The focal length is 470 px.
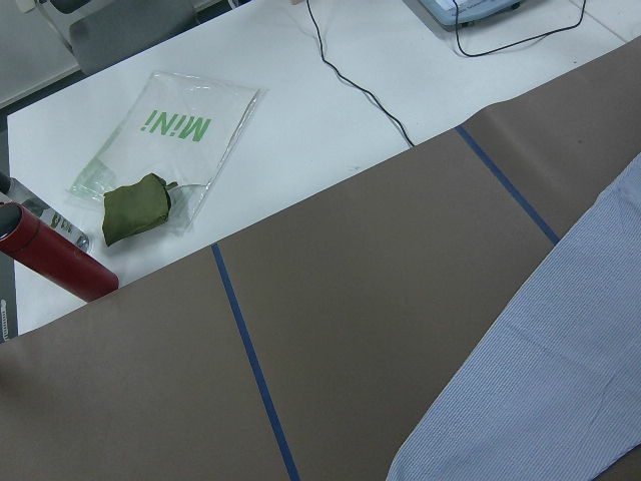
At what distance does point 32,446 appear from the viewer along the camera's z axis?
587 mm

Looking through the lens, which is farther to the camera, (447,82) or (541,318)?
(447,82)

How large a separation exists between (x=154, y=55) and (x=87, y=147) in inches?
11.33

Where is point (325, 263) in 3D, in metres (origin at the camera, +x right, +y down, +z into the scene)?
(0.005, 0.027, 0.629)

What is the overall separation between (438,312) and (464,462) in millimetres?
166

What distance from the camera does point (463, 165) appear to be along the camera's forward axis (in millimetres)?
659

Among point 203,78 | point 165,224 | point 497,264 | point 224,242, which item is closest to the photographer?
point 497,264

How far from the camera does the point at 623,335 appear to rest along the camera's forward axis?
50.9cm

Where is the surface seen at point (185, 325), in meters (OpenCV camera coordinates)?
(-0.182, 0.110, 0.626)

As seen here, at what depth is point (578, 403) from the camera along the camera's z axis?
0.486 meters

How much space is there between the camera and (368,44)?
98.0 centimetres

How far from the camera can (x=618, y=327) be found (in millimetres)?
514

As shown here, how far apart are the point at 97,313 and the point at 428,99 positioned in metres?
0.670

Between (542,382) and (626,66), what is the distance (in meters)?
0.496

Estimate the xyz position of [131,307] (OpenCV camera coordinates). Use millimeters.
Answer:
(-267, 90, 658)

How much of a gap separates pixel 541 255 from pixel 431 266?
0.436 feet

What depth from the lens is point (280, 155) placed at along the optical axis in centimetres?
88.0

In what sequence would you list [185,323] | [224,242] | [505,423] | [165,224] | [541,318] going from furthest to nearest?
[165,224] > [224,242] > [185,323] > [541,318] > [505,423]

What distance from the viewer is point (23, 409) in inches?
24.20

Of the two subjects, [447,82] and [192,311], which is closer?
[192,311]

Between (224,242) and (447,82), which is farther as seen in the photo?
(447,82)

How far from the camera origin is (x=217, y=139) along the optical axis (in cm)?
93.2

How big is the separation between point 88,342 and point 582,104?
774mm
